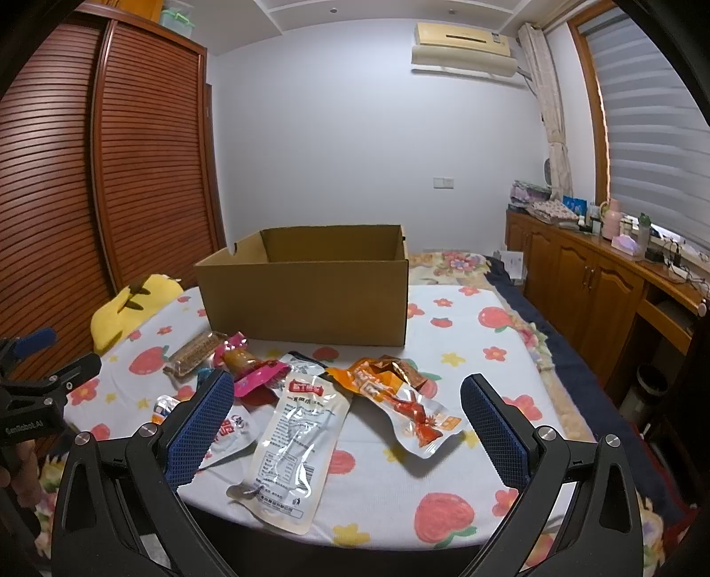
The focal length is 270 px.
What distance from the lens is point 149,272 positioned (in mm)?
874

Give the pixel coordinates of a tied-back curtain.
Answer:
(550,106)

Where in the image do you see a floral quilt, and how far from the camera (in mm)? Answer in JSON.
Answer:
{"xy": [448, 260], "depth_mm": 1426}

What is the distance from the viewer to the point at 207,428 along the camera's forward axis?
0.252 feet

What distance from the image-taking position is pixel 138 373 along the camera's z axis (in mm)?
312

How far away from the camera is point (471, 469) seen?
0.182 meters

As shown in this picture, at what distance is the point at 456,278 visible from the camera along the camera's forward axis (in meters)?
1.265

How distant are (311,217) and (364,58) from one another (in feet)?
4.890

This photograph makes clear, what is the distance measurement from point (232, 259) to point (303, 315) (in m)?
0.199

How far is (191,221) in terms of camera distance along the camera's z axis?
1142 millimetres

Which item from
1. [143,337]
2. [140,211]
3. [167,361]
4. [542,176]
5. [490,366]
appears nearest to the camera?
[490,366]

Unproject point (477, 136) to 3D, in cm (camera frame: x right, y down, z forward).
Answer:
(106.6, -128.9, 178.7)

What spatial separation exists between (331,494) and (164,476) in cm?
17.9

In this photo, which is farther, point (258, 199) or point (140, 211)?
point (258, 199)

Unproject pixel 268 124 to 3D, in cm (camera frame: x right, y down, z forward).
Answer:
(-66.5, -143.4, 192.3)

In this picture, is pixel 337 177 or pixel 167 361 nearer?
pixel 167 361

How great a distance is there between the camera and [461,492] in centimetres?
16.4

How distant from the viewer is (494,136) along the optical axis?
175.9 centimetres

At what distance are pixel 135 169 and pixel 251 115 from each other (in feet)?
5.171
